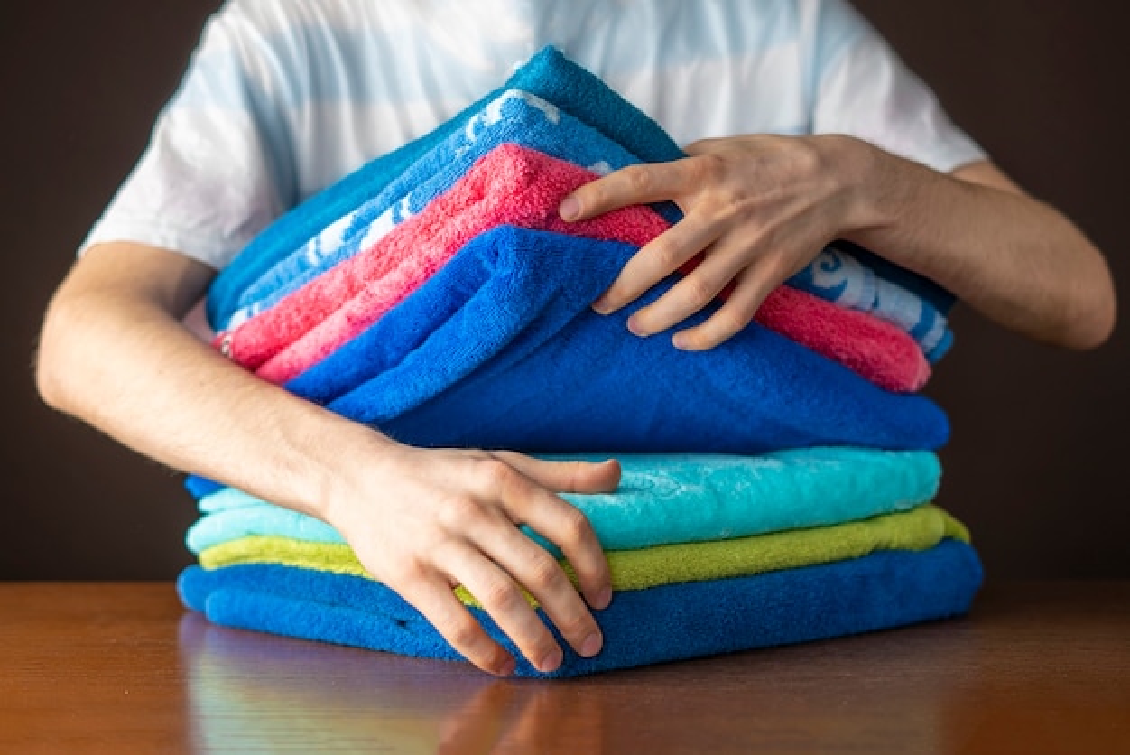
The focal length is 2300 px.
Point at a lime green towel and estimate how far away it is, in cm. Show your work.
Pixel: (659, 559)
Endpoints: (204, 564), (968, 537)
Apparent size = sqrt((968 - 204)^2 + (564 - 537)^2) = 764 px
True size: about 46.8 cm
Depth = focal length * true size / apparent size = 2300 * 46.8 / 764 = 140.9 cm
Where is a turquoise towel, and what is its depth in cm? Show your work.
Pixel: (668, 501)
Endpoints: (192, 528), (939, 474)
Apparent size = sqrt((939 - 192)^2 + (528 - 474)^2) = 749 px
True size: about 45.4 cm
Depth = focal length * true size / apparent size = 2300 * 45.4 / 749 = 139.4 cm
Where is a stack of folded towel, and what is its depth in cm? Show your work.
Pixel: (569, 380)
Endpoints: (212, 293), (964, 531)
Apparent size = sqrt((964 - 212)^2 + (531 - 293)^2) = 789 px
True size: about 48.0 cm
Depth = focal length * true size / apparent size = 2300 * 48.0 / 789 = 139.9 cm
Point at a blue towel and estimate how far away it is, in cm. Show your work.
Pixel: (627, 616)
Endpoints: (188, 605), (973, 595)
Apparent size = sqrt((973 - 188)^2 + (605 - 595)^2) = 785 px
True size: about 48.0 cm
Depth = focal length * true size / apparent size = 2300 * 48.0 / 785 = 140.6 cm
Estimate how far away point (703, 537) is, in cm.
135.1
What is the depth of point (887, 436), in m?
1.494
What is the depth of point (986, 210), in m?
1.587
